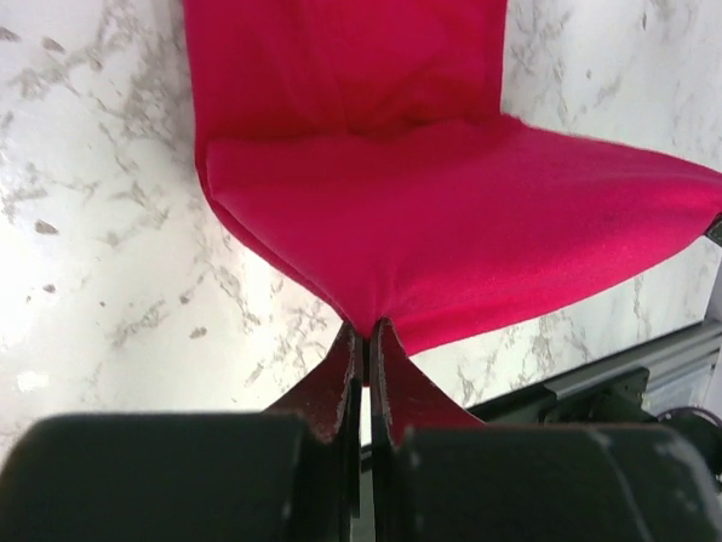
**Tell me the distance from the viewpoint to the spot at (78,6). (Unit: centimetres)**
Roughly 22.8 centimetres

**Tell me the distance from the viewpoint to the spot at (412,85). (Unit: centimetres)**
Roughly 31.5 centimetres

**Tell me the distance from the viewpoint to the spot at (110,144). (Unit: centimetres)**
Roughly 25.3 centimetres

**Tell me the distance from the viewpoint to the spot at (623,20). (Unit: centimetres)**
Roughly 40.4 centimetres

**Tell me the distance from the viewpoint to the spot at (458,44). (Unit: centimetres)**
Roughly 32.5 centimetres

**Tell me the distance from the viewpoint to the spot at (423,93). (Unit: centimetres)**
Roughly 32.0 centimetres

